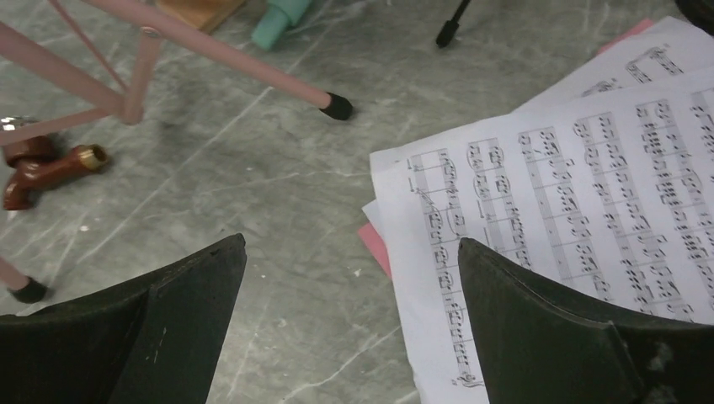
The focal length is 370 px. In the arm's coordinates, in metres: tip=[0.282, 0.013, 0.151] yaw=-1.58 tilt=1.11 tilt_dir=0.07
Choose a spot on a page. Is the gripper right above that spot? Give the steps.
Page: pixel (573, 184)
Where the gripper would land: (387, 265)
Offset right in the image ≈ 0.143 m
Offset up in the image ≈ 0.060 m
Image right, in the arm's axes = (cos(yaw), sin(yaw)) = (cos(-1.58), sin(-1.58)) = (-0.009, -1.000)
Image up, in the arm's axes = (-sin(yaw), cos(yaw)) = (1.000, -0.009)
Move = offset right × image right + offset up × image up = 0.143 × (-0.009, -1.000) + 0.060 × (1.000, -0.009) = (0.059, -0.144) m
New position = tip + move = (0.282, 0.013) + (0.059, -0.144) = (0.341, -0.131) m
Distance to move = √(0.059² + (-0.144)²) = 0.156 m
Lined up (within 0.02 m)? 0.156 ≥ 0.02, so no
